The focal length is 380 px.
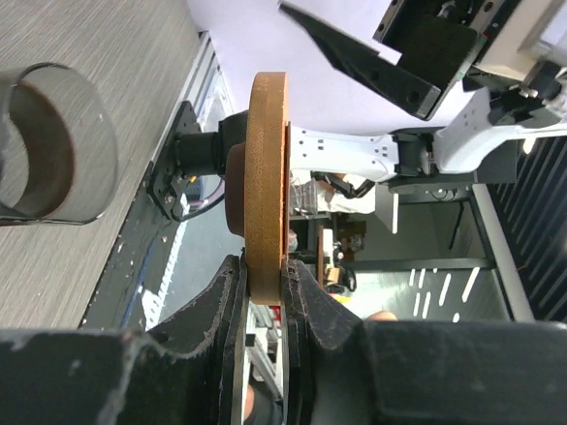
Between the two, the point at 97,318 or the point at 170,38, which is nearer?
the point at 97,318

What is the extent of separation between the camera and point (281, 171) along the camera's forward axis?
121mm

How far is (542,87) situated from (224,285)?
213mm

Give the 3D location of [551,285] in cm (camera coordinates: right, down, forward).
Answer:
(264.2, 71.9, 378.0)

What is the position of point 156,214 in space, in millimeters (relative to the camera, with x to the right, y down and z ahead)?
(-167, 3, 494)

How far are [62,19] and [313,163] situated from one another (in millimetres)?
331

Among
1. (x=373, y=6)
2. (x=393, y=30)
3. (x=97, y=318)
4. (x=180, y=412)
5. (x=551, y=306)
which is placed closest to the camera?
(x=180, y=412)

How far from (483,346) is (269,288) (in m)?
0.100

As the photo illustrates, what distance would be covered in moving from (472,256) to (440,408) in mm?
5550

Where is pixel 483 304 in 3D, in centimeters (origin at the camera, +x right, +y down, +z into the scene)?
(239.4, 110.6, 458.3)

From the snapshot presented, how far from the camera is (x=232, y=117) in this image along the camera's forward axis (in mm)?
512

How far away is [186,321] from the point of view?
7.9cm

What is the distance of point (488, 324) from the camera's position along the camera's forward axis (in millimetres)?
35

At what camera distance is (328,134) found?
54.9cm

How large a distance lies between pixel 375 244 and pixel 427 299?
3.079ft

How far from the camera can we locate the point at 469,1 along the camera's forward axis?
254 mm

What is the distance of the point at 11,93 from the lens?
138 mm

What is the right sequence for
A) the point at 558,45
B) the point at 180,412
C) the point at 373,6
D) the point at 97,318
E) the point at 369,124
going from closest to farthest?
the point at 180,412 < the point at 558,45 < the point at 97,318 < the point at 373,6 < the point at 369,124

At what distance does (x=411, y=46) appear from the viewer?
0.270 metres

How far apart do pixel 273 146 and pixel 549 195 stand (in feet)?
14.868

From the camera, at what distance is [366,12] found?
677 millimetres

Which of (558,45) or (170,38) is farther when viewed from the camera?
(170,38)

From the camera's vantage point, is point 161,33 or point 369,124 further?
point 369,124
